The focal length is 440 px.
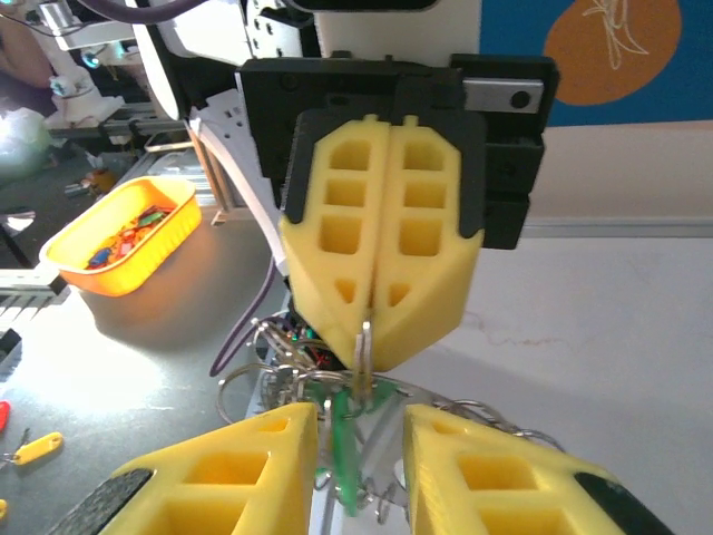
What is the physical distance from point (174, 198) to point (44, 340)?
0.305m

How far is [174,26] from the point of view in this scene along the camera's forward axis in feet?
1.191

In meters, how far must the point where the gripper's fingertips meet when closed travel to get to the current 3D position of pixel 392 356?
0.017

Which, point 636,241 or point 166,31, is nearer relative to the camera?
point 166,31

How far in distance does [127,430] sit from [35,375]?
0.594ft

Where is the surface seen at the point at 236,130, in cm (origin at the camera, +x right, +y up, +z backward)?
(-11.8, 13.7, -43.9)

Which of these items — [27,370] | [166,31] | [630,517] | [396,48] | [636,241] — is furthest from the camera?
[636,241]

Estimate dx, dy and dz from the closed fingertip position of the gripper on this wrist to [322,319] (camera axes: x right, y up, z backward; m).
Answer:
(-0.009, 0.021, -0.012)

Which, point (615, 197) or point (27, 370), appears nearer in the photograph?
point (27, 370)

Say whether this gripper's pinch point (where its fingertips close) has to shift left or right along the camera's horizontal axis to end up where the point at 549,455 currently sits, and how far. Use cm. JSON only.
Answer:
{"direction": "right", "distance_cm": 3.0}

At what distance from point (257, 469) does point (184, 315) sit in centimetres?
59.2

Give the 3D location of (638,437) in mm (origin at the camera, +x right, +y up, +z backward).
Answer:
(284, -170, -432)

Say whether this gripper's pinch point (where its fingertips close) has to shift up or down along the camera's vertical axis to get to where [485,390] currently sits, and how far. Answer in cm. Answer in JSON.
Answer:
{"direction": "down", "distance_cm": 10.4}

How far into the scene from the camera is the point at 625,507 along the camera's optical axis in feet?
0.186

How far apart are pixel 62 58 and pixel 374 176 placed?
1278mm

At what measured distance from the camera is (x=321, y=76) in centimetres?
13.2

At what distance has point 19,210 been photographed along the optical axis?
2.509 m

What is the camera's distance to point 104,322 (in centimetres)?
62.4

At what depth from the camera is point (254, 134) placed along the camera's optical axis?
0.148m

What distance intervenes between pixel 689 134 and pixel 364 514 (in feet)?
2.220

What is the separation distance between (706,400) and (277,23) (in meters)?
0.535

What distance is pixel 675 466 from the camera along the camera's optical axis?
0.409 m

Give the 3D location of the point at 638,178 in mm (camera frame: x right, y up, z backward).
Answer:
(452, 141, -689)

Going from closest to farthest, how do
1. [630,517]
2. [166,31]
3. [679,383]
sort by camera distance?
1. [630,517]
2. [166,31]
3. [679,383]

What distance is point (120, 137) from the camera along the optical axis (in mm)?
1126

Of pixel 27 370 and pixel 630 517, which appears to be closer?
pixel 630 517

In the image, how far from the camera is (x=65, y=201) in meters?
2.526
